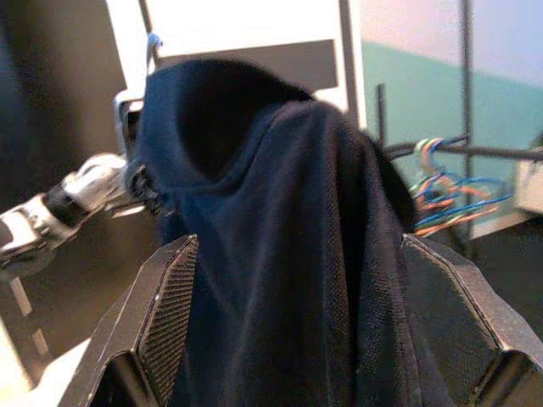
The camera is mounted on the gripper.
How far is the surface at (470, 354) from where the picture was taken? Maybe 70 millimeters.
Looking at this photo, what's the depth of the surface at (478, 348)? Somewhere near 67 millimeters.
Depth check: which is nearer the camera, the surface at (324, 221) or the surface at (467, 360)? The surface at (467, 360) is in front.
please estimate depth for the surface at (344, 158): The depth is 114 millimeters.
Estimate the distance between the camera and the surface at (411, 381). 85 millimeters or so.
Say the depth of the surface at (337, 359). Estimated at 97 millimeters.
